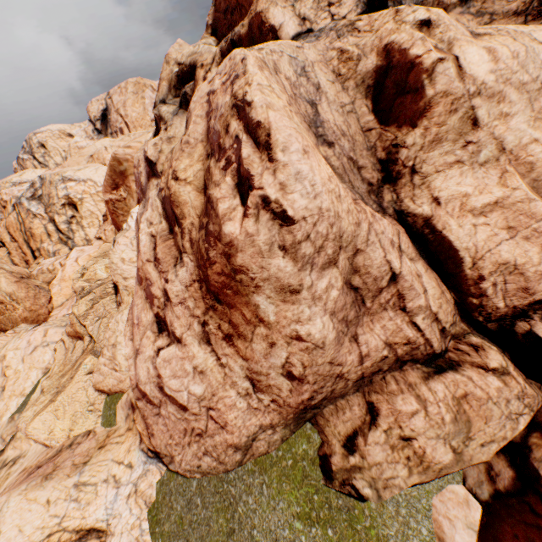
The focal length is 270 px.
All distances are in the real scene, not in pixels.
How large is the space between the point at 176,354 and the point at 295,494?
2892 mm

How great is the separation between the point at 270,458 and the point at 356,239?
390 cm

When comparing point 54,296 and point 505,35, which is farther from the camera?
point 54,296

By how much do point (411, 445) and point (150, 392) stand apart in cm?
446

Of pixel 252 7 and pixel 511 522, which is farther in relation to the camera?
pixel 252 7

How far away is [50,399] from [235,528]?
761 cm

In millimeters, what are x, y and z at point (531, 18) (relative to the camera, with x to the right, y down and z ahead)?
(4223, -4099, 4395)

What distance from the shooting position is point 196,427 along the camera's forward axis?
500 cm

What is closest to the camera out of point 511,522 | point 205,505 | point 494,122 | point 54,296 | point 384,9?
point 511,522

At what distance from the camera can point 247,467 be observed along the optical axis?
15.4ft

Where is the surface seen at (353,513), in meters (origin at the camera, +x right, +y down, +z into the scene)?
(1.17, 3.43, 3.83)

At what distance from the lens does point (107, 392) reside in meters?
7.62

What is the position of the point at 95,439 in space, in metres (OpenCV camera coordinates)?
(-4.53, 4.36, 6.99)

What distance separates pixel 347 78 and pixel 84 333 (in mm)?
10331

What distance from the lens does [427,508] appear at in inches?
147

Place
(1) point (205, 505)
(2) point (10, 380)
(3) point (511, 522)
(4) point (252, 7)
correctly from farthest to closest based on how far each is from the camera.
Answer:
1. (2) point (10, 380)
2. (4) point (252, 7)
3. (1) point (205, 505)
4. (3) point (511, 522)

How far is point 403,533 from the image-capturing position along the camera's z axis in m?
3.61

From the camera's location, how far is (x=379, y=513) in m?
3.76

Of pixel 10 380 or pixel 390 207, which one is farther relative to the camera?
pixel 10 380

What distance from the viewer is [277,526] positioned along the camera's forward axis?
4.13 metres

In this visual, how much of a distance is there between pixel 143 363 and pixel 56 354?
7.18 metres

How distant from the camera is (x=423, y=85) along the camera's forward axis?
12.2 feet

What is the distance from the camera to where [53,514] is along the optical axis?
212 inches
